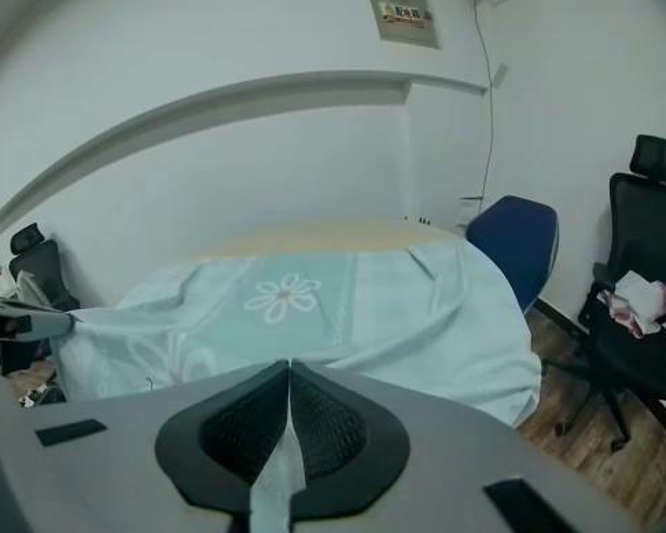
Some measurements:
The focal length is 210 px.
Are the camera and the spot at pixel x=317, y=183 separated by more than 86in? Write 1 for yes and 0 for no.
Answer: 0
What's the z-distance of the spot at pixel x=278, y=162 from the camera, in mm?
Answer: Around 1067mm.
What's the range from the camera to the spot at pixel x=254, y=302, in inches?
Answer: Around 15.3in.
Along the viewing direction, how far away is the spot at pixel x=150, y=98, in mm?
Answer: Around 593mm.
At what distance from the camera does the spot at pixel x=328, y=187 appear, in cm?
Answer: Around 120.6cm.
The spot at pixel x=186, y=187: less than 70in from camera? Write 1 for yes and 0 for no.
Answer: 1
